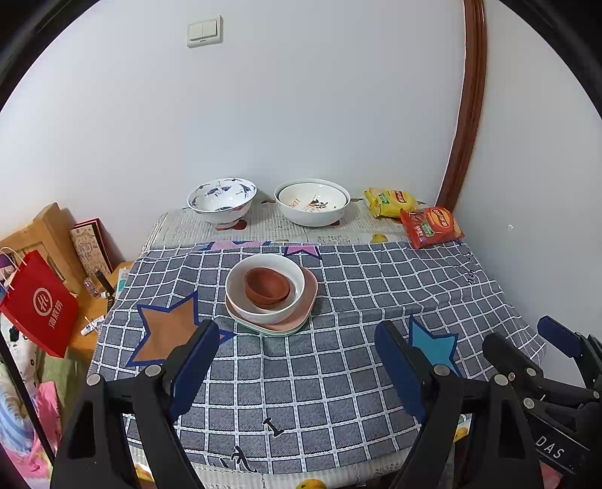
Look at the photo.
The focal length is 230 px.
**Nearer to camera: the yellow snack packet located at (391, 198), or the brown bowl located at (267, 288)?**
The brown bowl, it seems.

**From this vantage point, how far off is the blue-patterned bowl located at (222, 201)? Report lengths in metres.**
Roughly 0.62 m from the viewpoint.

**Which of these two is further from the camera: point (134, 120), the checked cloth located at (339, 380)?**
Point (134, 120), by depth.

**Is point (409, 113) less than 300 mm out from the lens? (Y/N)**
N

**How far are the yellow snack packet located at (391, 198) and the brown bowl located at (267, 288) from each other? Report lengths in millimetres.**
About 475 mm apart.

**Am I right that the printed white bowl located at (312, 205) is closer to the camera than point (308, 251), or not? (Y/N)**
N

